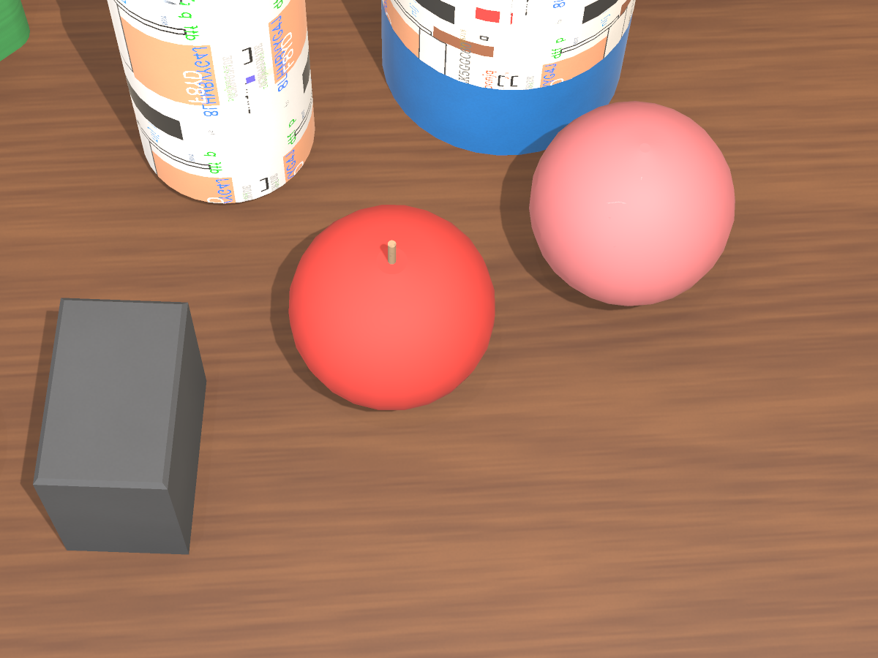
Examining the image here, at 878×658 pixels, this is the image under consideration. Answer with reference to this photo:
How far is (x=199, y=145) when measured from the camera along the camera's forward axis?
1.789 feet

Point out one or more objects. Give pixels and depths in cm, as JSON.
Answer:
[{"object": "ball", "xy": [632, 203], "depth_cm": 51.5}]

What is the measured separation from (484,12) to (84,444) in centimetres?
18.1

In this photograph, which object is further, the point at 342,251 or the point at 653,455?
the point at 653,455

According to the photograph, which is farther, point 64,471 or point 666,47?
point 666,47

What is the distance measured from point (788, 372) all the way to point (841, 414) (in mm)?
22

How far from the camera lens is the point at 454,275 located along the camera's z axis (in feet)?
1.672

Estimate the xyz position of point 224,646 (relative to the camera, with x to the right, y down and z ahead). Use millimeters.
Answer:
(-66, 97, 512)

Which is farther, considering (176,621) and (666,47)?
(666,47)

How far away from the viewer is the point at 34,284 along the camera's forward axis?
56.8 centimetres

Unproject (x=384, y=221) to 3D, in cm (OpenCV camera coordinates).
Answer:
(-1.7, -3.3, 51.5)

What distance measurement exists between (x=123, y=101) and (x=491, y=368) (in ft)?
0.550

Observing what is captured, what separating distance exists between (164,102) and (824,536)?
0.250 meters

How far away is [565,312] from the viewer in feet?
1.862

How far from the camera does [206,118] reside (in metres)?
0.531

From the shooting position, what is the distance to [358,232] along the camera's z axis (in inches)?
20.22

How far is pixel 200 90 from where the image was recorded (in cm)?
51.8

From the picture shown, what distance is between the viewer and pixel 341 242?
20.20 inches
